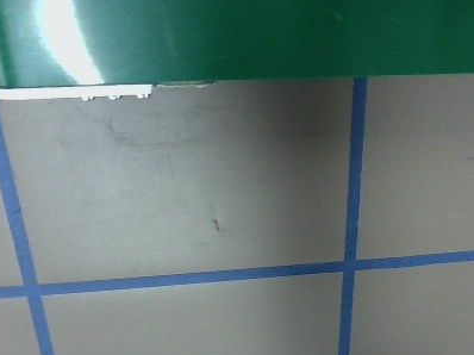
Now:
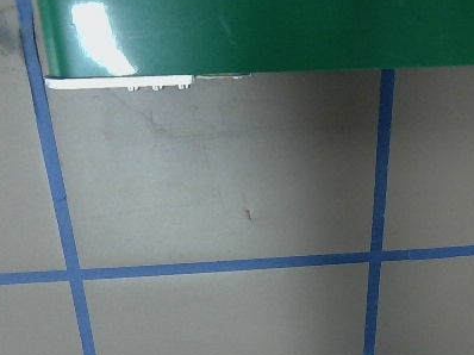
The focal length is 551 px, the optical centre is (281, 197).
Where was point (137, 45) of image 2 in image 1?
[91, 53]
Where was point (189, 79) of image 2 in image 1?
[149, 88]
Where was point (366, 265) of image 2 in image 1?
[339, 274]
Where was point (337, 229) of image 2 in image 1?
[309, 238]
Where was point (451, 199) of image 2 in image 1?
[426, 206]
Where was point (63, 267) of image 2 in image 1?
[20, 283]
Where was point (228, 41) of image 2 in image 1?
[189, 48]
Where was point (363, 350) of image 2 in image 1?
out of view
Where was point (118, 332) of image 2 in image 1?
[81, 349]
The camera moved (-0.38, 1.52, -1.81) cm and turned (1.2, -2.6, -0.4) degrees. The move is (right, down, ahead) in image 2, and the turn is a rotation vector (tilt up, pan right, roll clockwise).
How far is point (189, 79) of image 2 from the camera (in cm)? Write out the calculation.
In image 1: (149, 88)
Lens distortion: small
Corrected for the turn = (149, 88) rotated by (-1.2, 2.6, 0.4) degrees = (176, 100)
Shift in y = 100 − 79 = 21 px
Pixels from centre = 100 − 197 = -97 px
Depth = (focal length × move down − pixels from centre × move ahead) / shift = (551 × 1.52 − (-97) × (-1.81)) / 21 = (837.52 − 175.57) / 21 = 661.95 / 21 = 31.5 cm
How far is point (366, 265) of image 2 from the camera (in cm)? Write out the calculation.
In image 1: (339, 274)
Lens distortion: small
Corrected for the turn = (339, 274) rotated by (-1.2, 2.6, 0.4) degrees = (364, 287)
Shift in y = 287 − 265 = 22 px
Pixels from centre = 287 − 197 = 90 px
Depth = (focal length × move down − pixels from centre × move ahead) / shift = (551 × 1.52 − 90 × (-1.81)) / 22 = (837.52 − (-162.9)) / 22 = 1000.42 / 22 = 45.5 cm
